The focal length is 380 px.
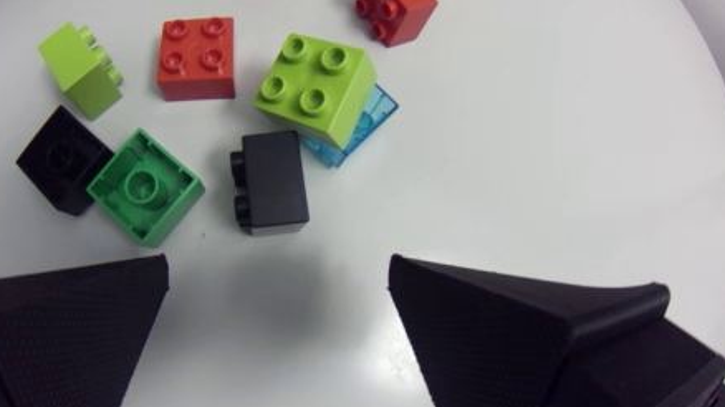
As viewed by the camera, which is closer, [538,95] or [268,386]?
[268,386]

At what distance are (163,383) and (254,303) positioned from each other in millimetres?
52

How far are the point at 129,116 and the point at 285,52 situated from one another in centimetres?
7.9

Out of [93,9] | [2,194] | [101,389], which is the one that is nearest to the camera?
[101,389]

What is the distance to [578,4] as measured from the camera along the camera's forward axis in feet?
0.779

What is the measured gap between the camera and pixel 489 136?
7.18 inches

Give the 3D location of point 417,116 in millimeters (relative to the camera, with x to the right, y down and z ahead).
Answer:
(27, -40, 173)

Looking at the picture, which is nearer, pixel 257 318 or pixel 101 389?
pixel 101 389

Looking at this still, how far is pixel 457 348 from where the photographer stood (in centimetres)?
7.7

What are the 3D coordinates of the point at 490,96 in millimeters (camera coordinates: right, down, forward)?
(70, -54, 188)

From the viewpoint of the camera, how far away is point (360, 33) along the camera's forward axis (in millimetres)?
175

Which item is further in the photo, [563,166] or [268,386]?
[563,166]

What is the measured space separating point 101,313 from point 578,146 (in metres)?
0.238

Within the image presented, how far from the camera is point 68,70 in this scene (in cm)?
10.5

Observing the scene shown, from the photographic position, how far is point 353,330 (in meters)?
0.148

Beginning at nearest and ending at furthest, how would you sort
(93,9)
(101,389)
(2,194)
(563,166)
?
(101,389) → (2,194) → (93,9) → (563,166)

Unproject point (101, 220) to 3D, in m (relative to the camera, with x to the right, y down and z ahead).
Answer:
(-0.106, 0.009, 0.128)

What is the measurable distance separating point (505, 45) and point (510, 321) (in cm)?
18.9

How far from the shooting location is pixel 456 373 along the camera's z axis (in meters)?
0.077

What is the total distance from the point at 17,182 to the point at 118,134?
0.058 meters

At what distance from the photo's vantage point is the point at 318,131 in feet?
0.392

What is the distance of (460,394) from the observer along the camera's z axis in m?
0.074

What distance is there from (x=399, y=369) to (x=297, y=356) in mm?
44
